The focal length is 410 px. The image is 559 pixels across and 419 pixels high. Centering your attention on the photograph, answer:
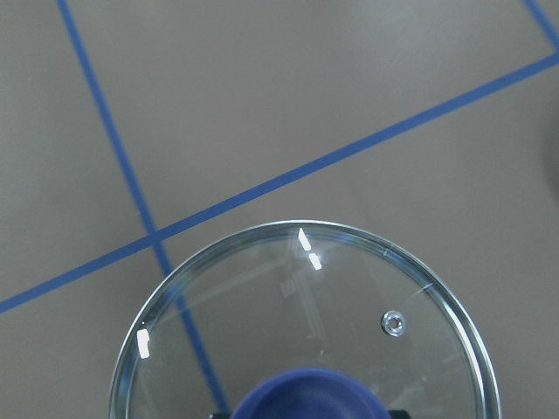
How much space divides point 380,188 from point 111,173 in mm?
251

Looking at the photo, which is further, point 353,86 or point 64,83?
point 64,83

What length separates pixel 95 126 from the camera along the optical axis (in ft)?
1.292

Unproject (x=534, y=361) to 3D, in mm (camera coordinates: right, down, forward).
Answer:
(208, 123, 328)

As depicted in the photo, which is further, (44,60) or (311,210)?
(44,60)

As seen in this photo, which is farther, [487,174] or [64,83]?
[64,83]

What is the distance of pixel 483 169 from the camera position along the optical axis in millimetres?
351

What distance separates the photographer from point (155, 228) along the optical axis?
374mm

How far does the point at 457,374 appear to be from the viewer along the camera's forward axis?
0.716 ft

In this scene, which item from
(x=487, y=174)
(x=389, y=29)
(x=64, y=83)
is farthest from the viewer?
(x=64, y=83)

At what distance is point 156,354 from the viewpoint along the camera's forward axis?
25.8cm

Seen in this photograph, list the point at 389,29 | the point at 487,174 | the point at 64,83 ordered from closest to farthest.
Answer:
the point at 487,174 → the point at 389,29 → the point at 64,83

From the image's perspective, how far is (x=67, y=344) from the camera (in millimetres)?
370

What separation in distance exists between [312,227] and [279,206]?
121mm

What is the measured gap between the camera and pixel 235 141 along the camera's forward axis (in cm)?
37.7

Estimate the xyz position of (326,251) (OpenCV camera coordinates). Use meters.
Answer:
(0.029, 0.025, 0.253)

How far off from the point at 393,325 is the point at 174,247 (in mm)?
211

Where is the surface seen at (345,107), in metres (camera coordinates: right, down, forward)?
(0.060, -0.095, 0.370)

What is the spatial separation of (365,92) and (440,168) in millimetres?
96

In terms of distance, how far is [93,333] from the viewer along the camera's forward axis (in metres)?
0.369

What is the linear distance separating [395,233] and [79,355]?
0.304m

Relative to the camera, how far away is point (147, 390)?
228mm

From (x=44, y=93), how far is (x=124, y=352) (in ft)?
1.025
